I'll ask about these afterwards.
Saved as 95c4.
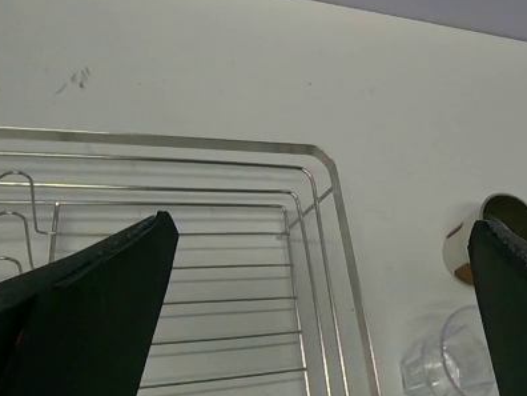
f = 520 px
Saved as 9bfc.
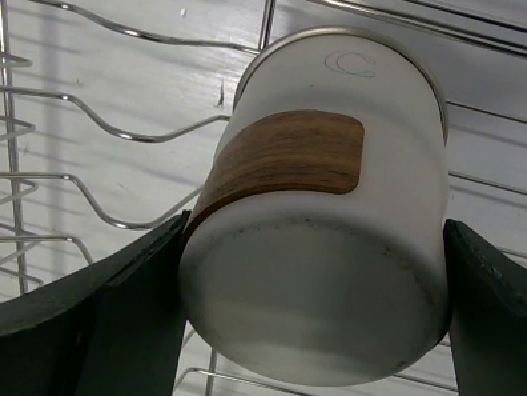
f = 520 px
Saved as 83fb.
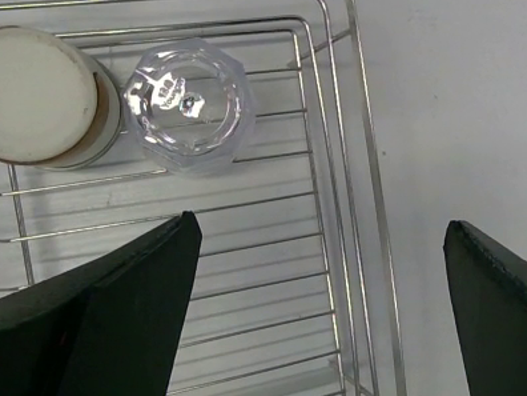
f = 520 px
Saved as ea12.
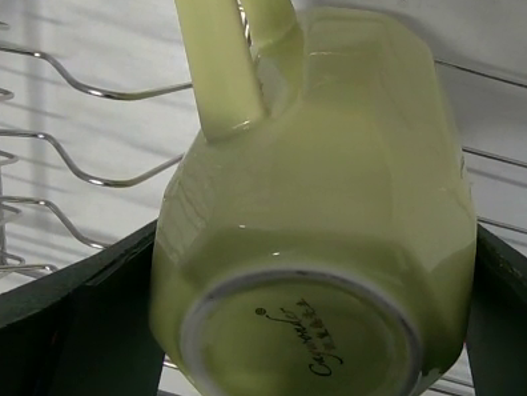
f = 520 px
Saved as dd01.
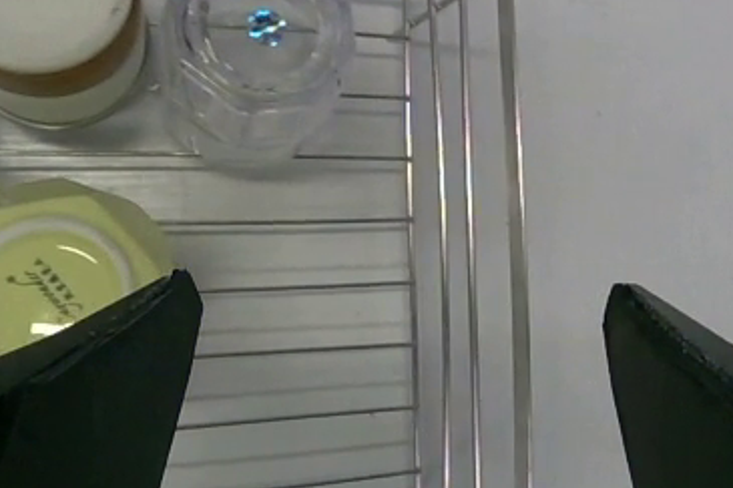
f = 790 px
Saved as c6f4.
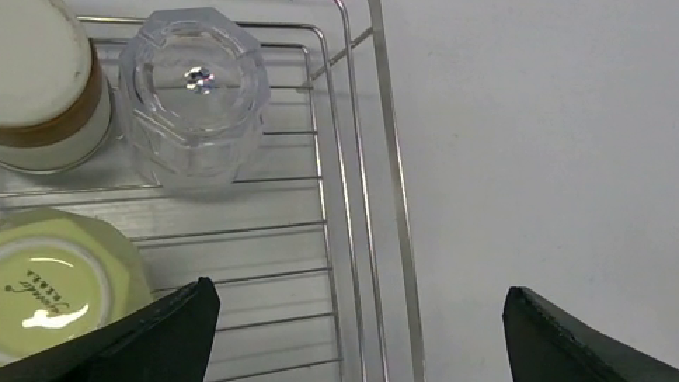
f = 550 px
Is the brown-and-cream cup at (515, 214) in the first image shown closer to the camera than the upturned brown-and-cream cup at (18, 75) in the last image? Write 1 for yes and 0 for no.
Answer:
0
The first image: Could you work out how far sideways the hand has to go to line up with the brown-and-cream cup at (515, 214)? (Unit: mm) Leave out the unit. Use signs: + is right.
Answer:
182
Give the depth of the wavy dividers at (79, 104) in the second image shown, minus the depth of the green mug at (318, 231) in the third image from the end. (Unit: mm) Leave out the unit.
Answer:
161
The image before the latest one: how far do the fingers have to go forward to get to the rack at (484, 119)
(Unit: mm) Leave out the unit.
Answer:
223
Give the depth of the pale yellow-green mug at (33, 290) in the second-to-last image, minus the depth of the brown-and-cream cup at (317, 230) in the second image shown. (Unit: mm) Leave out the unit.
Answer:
121
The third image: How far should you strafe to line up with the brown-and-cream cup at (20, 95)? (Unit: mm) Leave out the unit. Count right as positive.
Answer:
-148
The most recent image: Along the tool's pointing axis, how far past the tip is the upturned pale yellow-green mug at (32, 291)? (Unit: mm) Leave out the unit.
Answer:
27
